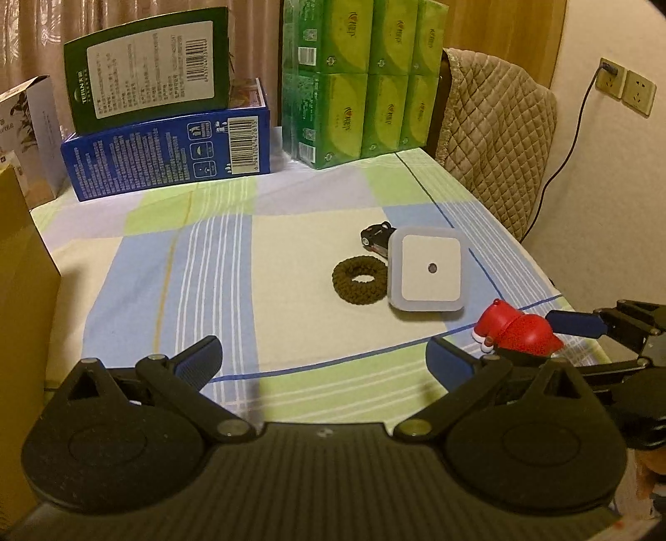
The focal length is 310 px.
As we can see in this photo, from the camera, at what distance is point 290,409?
177 millimetres

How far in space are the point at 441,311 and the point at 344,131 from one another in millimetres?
279

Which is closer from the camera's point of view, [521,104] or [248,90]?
[248,90]

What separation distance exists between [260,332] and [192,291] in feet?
0.23

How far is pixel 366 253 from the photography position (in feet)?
0.95

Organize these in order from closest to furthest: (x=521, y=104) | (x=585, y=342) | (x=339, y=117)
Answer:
(x=585, y=342) → (x=339, y=117) → (x=521, y=104)

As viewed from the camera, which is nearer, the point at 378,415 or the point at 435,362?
the point at 435,362

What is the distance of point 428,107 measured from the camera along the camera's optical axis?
0.46 m

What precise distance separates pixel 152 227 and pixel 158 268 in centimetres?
6.7

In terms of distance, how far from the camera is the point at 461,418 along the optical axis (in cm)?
6.3

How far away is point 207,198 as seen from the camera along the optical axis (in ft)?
1.09

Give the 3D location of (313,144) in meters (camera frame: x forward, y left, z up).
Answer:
(0.383, 0.014, 0.154)

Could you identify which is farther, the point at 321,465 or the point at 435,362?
the point at 435,362

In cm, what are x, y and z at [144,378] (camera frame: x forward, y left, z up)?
(7.7, 5.4, -3.4)

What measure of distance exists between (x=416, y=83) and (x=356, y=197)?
23.2 cm

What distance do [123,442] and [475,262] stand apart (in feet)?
1.04

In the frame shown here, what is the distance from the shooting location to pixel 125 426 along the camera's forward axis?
0.05m

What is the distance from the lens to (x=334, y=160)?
16.15 inches

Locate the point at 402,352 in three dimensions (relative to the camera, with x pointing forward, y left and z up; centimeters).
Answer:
(21.3, -5.6, -6.5)

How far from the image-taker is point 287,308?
23.6cm

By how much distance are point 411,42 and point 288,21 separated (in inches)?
6.88

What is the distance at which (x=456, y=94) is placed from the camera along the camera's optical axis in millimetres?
483

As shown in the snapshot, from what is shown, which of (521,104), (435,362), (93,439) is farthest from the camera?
(521,104)
